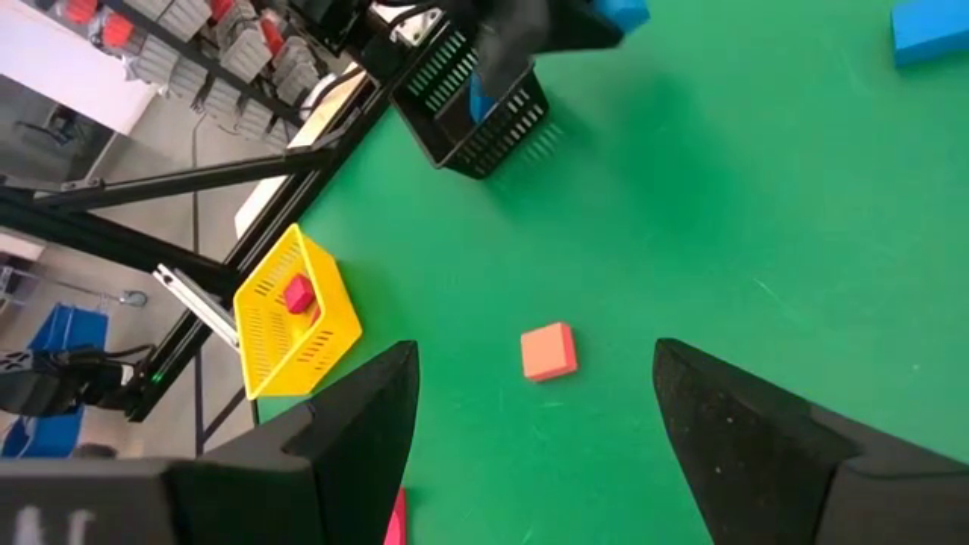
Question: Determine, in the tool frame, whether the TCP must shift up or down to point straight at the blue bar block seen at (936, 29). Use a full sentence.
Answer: In the gripper frame, pointing straight at the blue bar block seen at (936, 29) requires the gripper to move up.

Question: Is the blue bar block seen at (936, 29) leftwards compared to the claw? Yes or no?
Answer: No

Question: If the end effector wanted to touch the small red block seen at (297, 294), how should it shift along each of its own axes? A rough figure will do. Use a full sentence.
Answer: The hand-frame displacement from the fingertips to the small red block seen at (297, 294) is 20 centimetres left, 14 centimetres down and 36 centimetres forward.

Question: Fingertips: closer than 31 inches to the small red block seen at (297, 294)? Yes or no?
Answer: Yes

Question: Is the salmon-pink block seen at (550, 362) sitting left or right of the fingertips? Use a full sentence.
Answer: In this image, the salmon-pink block seen at (550, 362) sits on the gripper's right.

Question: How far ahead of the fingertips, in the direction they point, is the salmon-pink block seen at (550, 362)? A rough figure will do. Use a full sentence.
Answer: The along-axis distance from the fingertips to the salmon-pink block seen at (550, 362) works out to 17 centimetres.

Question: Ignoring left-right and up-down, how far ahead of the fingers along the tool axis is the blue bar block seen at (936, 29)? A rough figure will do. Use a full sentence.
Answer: For the fingertips to be even with the blue bar block seen at (936, 29), the arm must advance 17 centimetres.

